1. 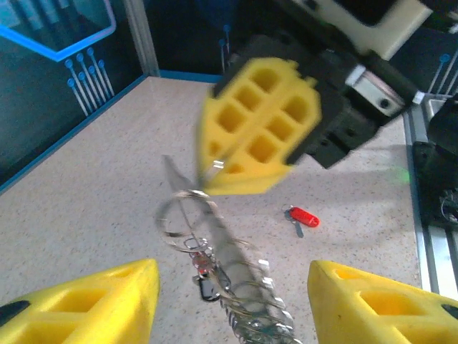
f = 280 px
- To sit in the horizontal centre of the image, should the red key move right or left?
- Left
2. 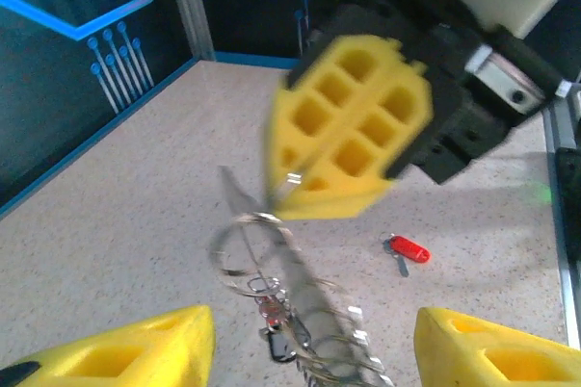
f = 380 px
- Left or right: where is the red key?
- Right
